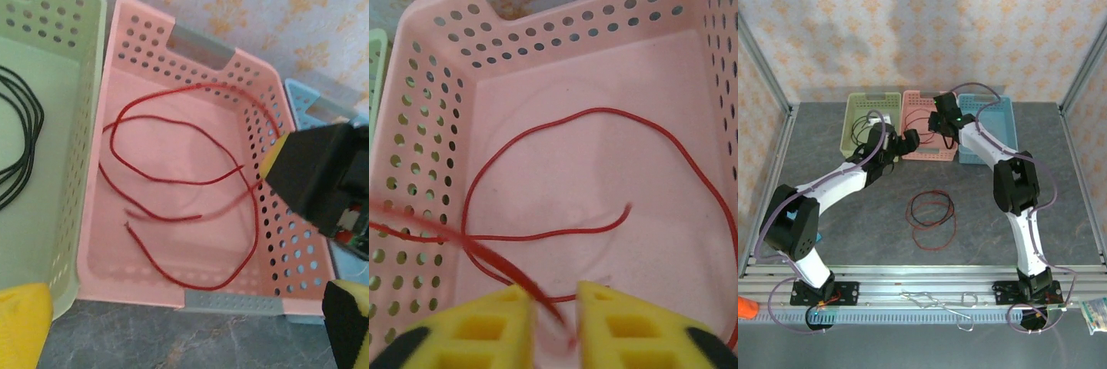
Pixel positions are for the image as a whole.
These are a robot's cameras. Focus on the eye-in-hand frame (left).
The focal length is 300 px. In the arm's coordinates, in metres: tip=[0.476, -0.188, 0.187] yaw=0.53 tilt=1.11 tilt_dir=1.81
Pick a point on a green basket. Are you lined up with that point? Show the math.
Green basket: at (85, 153)
Spot straight below the gripper: (73, 345)
Offset right in the picture ~ -0.029 m, ignoring height (the point only appears right of the landing spot because of the viewpoint)
Offset up in the picture ~ 0.109 m
Picture right, in the arm's axes = (cos(yaw), sin(yaw)) = (cos(0.53), sin(0.53)) = (0.863, 0.506)
Picture up, in the arm's axes = (-sin(yaw), cos(yaw)) = (-0.506, 0.863)
Move = offset right * picture right + offset up * picture up = -0.029 * (0.863, 0.506) + 0.109 * (-0.506, 0.863) = (-0.080, 0.079) m
Goal = tip + move = (0.476, -0.188) + (-0.080, 0.079) = (0.396, -0.109) m
Distance to move = sqrt((-0.080)**2 + 0.079**2) = 0.112 m
Lined up (within 0.02 m)? 0.112 >= 0.02, so no
